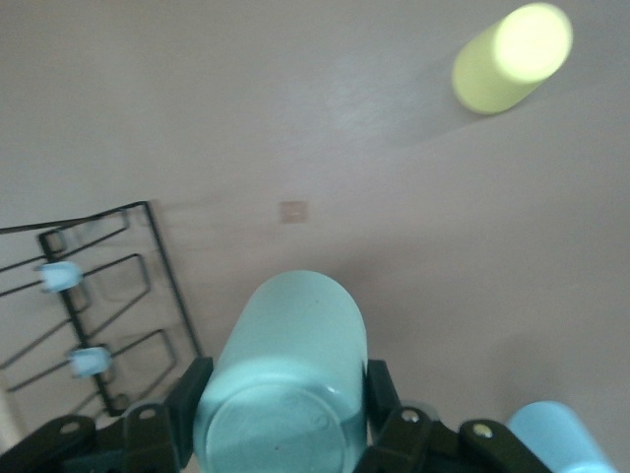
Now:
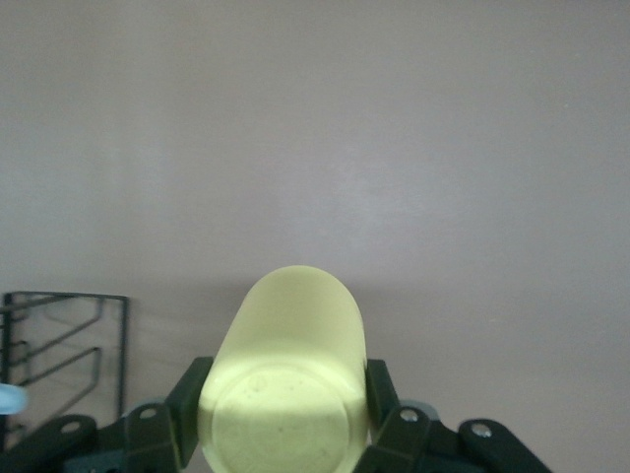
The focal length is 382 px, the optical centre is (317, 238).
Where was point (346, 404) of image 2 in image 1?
moved
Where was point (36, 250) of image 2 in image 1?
[47, 188]
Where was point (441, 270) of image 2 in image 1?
[436, 59]
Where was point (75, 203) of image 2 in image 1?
[62, 129]
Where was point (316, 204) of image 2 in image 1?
[290, 39]
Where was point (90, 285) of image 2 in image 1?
[108, 202]
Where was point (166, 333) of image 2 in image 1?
[195, 220]
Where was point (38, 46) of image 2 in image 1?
out of view
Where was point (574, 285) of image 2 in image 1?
[580, 21]
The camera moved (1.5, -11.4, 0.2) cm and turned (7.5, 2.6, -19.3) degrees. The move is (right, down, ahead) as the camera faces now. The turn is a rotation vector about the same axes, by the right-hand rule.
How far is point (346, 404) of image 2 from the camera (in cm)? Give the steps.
Same point in image 1: it moved, so can't triangulate
Estimated depth ≈ 12.9 cm
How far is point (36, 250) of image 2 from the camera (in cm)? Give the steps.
Same point in image 1: (47, 188)
Lens distortion: small
Without the rotation = (47, 188) rotated by (-7.5, -2.6, 19.3) degrees = (51, 147)
Parallax in y = 147 - 250 = -103 px
Pixels from centre = 147 - 238 = -91 px
Depth = (focal length · move down - pixels from centre · move ahead) / parallax = (382 · (-11.4) - (-91) · 0.2) / (-103) = (-4354.8 - (-18.2)) / (-103) = -4336.6 / (-103) = 42.1 cm
